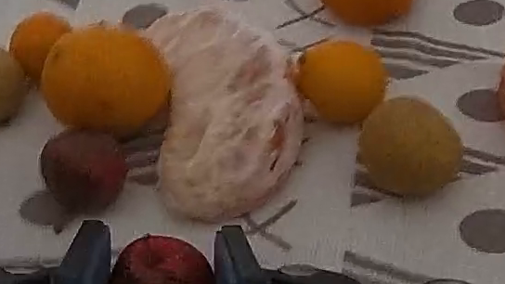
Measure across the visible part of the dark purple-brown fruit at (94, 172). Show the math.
Real size ≈ 2.4 cm
Edges: (41, 172), (128, 172)
Size in the image = 128 - 41 = 87 px
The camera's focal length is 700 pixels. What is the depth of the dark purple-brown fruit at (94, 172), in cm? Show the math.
Depth = focal length · real size / size in the image = 700 · 2.4 / 87 = 19.3 cm
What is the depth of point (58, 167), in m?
0.18
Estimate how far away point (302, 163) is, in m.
0.19
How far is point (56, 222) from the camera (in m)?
0.19
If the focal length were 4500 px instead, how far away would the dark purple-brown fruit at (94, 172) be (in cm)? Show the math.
Depth = focal length · real size / size in the image = 4500 · 2.4 / 87 = 124.1 cm
